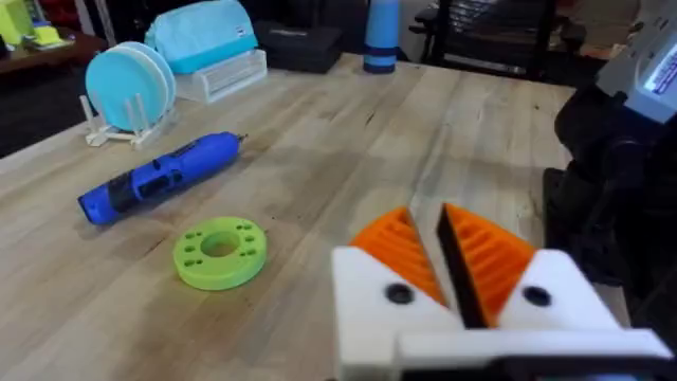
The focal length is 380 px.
3.8 centimetres of clearance, enough for the lime-green disc? Write 1 for yes and 0 for no.
0
What distance separates the lime-green disc from the camera? Tell me briefly.
The camera is 40.2 centimetres from the lime-green disc.
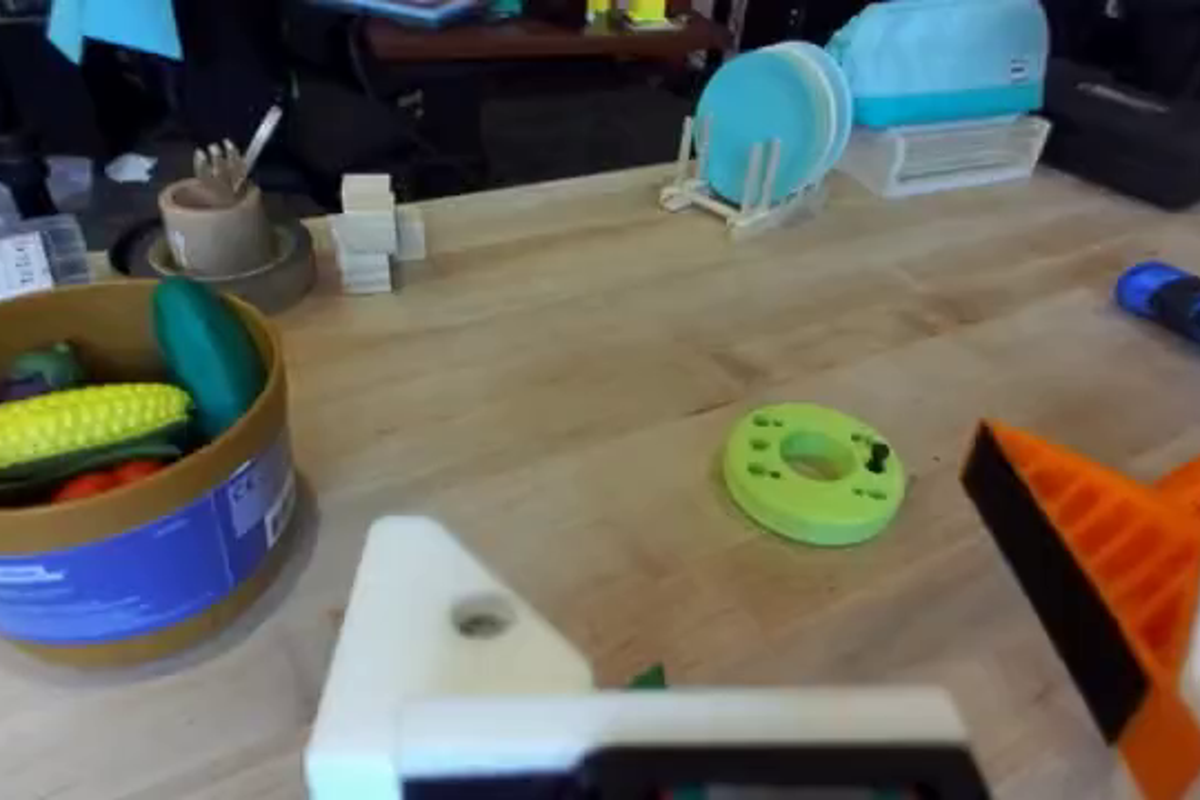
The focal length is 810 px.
What distance separates the bucket seen at <105, 578> from the camera? Tell me briefly.
The camera is 26.9 centimetres from the bucket seen at <105, 578>.
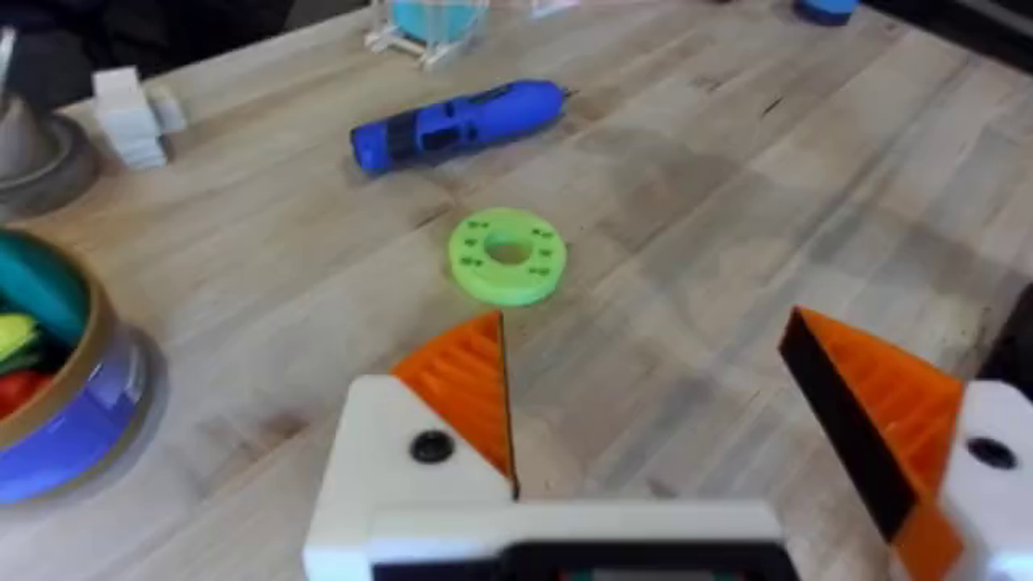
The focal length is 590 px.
What distance separates the lime-green disc from the camera? Tell me briefly.
The camera is 46.9 centimetres from the lime-green disc.
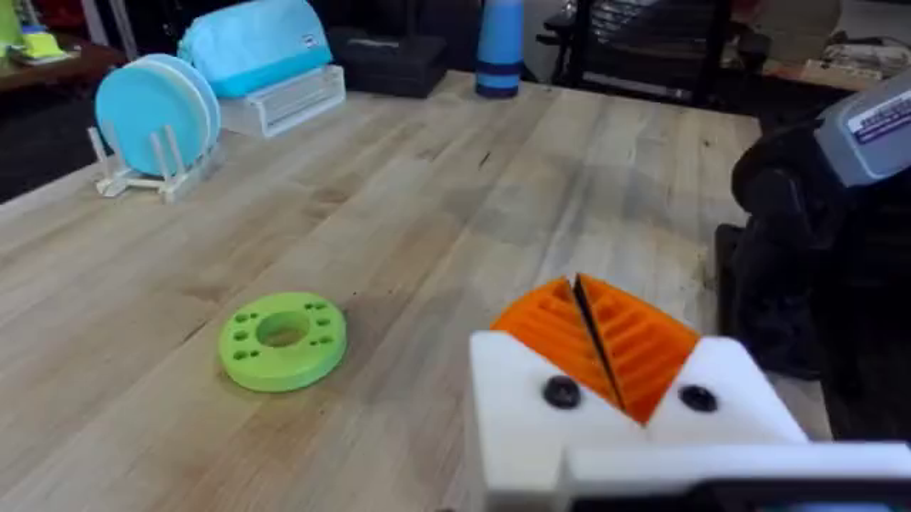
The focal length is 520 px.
What distance separates the small dark screw seen at <561, 388> from the camera? Tell me briefly.
The camera is 11.3 centimetres from the small dark screw seen at <561, 388>.
